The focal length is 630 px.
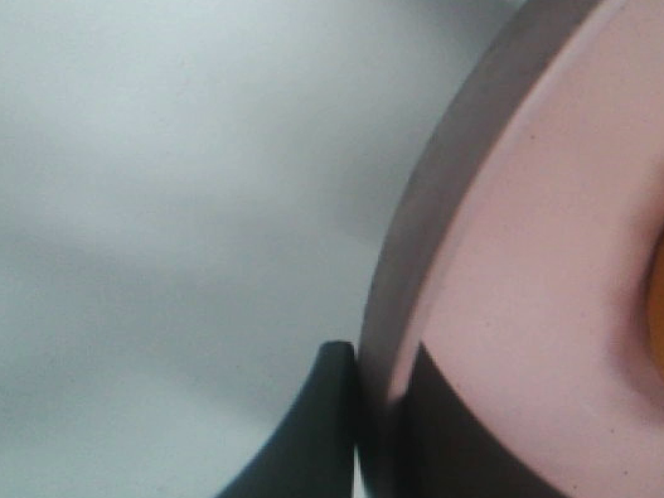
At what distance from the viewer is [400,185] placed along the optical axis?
0.871 ft

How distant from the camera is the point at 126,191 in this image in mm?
214

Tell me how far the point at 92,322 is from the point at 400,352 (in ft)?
0.542

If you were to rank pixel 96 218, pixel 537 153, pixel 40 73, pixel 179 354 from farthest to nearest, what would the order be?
1. pixel 179 354
2. pixel 96 218
3. pixel 40 73
4. pixel 537 153

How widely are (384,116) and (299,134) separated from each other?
0.037 m

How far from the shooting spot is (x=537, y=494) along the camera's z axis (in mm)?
69

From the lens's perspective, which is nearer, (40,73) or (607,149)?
(607,149)

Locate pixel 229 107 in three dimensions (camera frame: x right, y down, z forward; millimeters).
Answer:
(-35, -49, 218)

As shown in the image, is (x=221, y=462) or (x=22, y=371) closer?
(x=22, y=371)

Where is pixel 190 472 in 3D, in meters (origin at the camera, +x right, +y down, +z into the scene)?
(-0.060, 0.095, 0.278)

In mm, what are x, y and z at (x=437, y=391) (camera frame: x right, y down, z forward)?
(16, 21, 96)

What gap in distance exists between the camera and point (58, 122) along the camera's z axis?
0.641ft

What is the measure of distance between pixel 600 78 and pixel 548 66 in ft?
0.165

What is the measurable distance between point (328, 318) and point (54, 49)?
149 millimetres

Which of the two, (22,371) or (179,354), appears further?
(179,354)

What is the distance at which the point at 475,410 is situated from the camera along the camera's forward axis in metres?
0.139

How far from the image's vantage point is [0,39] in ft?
0.590

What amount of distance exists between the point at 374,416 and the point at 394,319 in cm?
1.6

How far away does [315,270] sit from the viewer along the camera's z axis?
26.4 cm

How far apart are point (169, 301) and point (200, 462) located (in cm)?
8.1

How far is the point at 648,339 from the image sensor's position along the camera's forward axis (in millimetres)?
158

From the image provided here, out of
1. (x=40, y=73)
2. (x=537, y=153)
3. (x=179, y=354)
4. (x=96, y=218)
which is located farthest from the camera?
(x=179, y=354)

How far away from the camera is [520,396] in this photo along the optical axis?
0.146m
